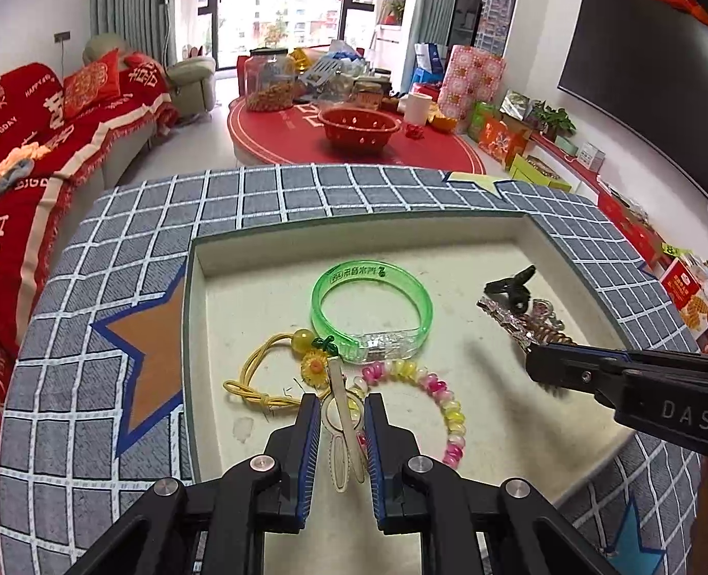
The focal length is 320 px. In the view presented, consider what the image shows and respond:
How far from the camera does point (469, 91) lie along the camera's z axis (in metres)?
2.01

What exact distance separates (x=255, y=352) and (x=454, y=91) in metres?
2.55

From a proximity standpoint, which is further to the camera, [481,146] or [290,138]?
[481,146]

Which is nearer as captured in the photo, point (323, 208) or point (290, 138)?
point (323, 208)

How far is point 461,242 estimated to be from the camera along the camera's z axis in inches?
10.43

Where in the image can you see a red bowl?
(358, 125)

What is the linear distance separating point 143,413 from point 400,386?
0.481ft

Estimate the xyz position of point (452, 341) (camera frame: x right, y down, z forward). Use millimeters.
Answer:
(63, 33, 193)

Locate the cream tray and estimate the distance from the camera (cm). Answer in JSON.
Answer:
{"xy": [288, 289], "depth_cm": 20.7}

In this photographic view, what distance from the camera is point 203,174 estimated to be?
31.2cm

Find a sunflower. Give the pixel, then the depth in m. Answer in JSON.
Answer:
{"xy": [316, 368], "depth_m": 0.159}

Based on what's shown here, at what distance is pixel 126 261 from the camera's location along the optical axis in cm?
21.5

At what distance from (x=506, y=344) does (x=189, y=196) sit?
31.5cm

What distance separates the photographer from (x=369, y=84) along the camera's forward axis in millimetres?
893

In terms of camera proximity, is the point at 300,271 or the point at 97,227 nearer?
the point at 300,271

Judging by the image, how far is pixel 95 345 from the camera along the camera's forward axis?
0.16 m

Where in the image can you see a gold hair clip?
[341, 423]

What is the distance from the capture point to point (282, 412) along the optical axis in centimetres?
14.9

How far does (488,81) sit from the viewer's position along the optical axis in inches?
76.38

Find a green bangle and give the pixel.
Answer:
(369, 310)

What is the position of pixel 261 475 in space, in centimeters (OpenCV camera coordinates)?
(-2.2, 4.5, 6.5)

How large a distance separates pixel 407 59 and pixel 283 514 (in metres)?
3.51
